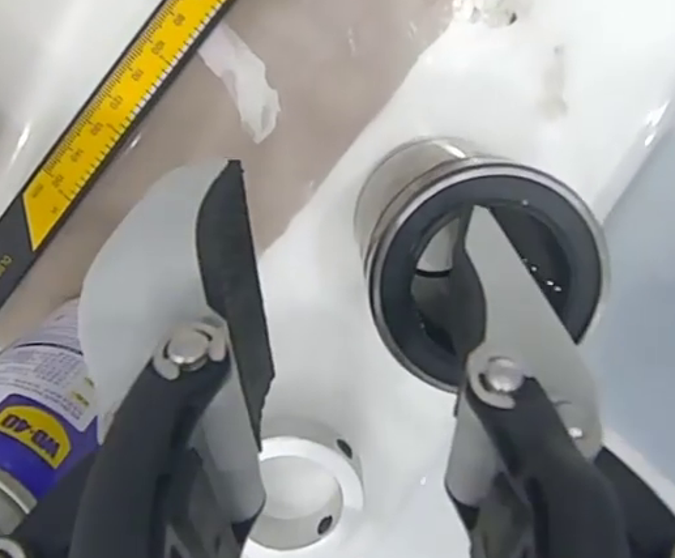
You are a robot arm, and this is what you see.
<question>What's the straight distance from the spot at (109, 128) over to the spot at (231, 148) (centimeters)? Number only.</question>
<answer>3.6</answer>
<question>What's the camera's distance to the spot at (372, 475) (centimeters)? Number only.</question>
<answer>22.4</answer>
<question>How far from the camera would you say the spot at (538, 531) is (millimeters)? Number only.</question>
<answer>74</answer>
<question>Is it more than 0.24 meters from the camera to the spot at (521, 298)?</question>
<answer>No</answer>
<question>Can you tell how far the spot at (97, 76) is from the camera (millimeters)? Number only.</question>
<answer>185</answer>
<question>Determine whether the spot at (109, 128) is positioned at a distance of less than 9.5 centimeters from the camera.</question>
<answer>No</answer>
